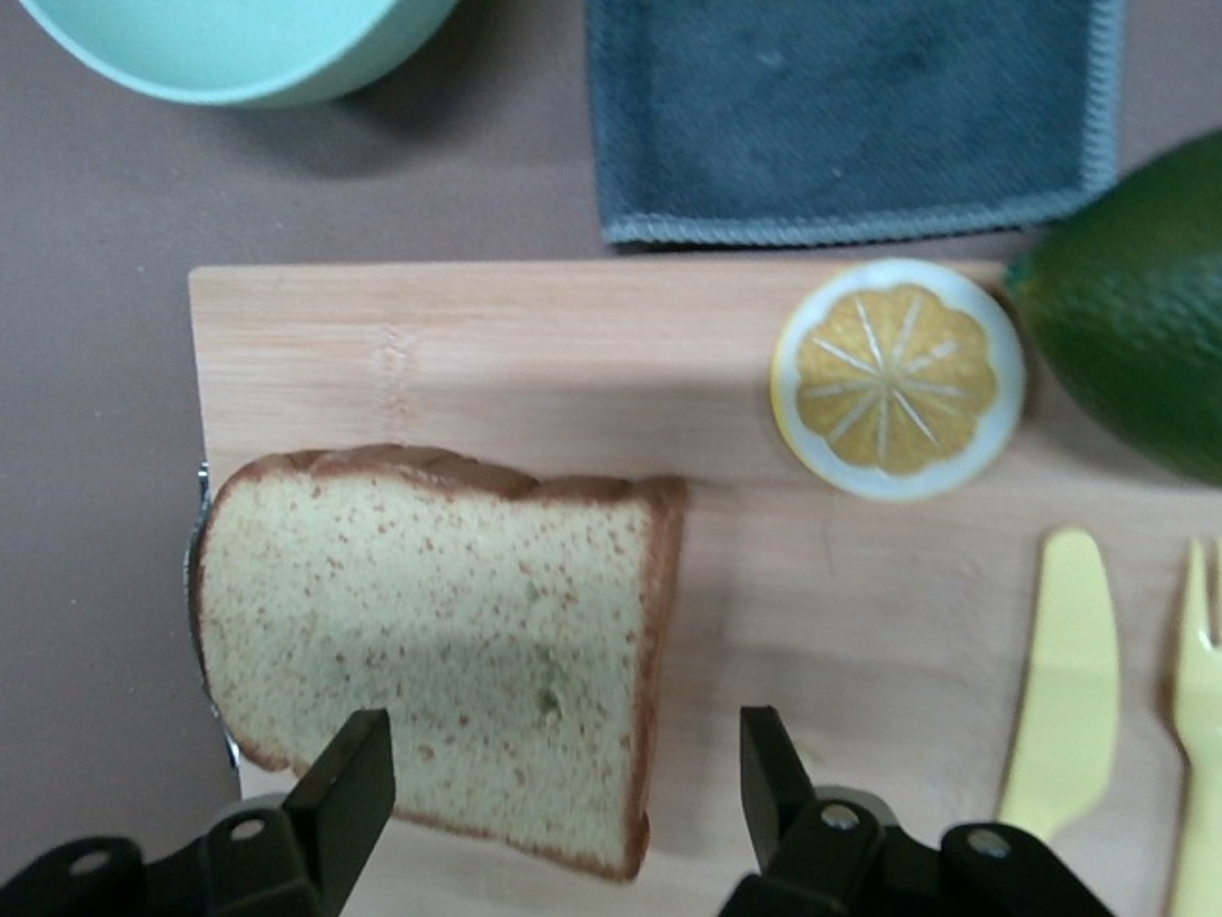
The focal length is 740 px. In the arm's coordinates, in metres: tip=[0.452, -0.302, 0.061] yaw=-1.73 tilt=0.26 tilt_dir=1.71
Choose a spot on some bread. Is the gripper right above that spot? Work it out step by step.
Bread: pixel (468, 597)
Spot straight below the gripper: (606, 658)
Error right in the image ≈ -0.041 m
Error up in the image ≈ 0.014 m
Image right, in the arm's axes = (cos(yaw), sin(yaw)) = (cos(-1.73), sin(-1.73)) = (-0.159, -0.987)
Image up, in the arm's axes = (-sin(yaw), cos(yaw)) = (0.987, -0.159)
Move = error right × image right + error up × image up = -0.041 × (-0.159, -0.987) + 0.014 × (0.987, -0.159) = (0.020, 0.038) m
New position = tip + move = (0.452, -0.302) + (0.020, 0.038) = (0.472, -0.264) m
Distance to move = √(0.020² + 0.038²) = 0.043 m
Lined up (within 0.02 m)? 0.043 ≥ 0.02, so no
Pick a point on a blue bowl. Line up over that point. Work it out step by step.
Blue bowl: pixel (197, 52)
Spot straight below the gripper: (606, 658)
Error right in the image ≈ -0.108 m
Error up in the image ≈ 0.159 m
Image right, in the arm's axes = (cos(yaw), sin(yaw)) = (cos(-1.73), sin(-1.73)) = (-0.159, -0.987)
Image up, in the arm's axes = (-sin(yaw), cos(yaw)) = (0.987, -0.159)
Move = error right × image right + error up × image up = -0.108 × (-0.159, -0.987) + 0.159 × (0.987, -0.159) = (0.174, 0.081) m
New position = tip + move = (0.452, -0.302) + (0.174, 0.081) = (0.626, -0.221) m
Distance to move = √(0.174² + 0.081²) = 0.192 m
Lined up before the move (within 0.02 m)? 0.192 ≥ 0.02, so no
